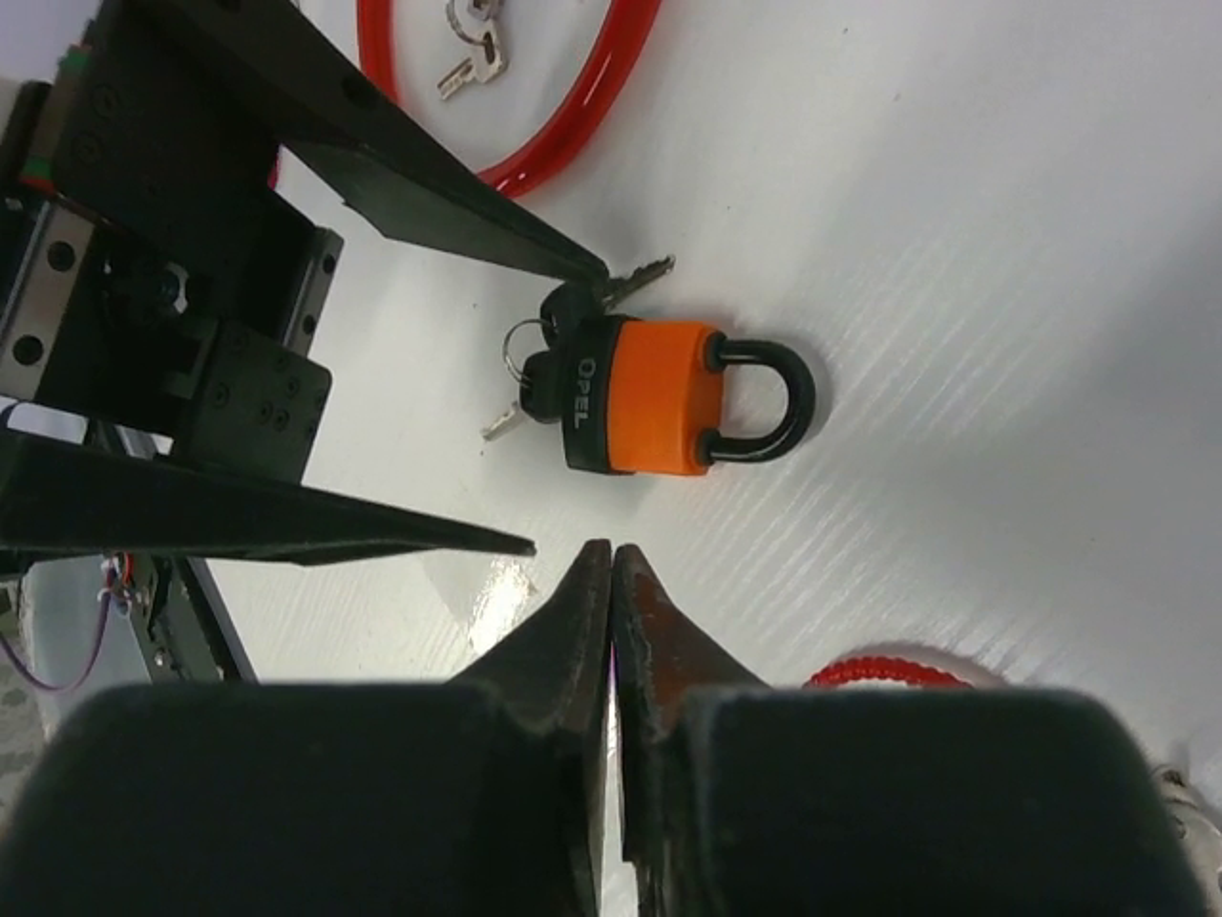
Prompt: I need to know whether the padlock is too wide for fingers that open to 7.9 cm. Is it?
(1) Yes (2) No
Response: (2) No

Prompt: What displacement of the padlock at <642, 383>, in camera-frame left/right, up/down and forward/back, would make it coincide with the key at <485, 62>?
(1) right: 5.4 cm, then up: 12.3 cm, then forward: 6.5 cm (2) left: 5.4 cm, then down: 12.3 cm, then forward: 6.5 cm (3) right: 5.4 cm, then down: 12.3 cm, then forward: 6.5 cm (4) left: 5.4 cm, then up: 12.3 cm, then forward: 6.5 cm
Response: (4) left: 5.4 cm, then up: 12.3 cm, then forward: 6.5 cm

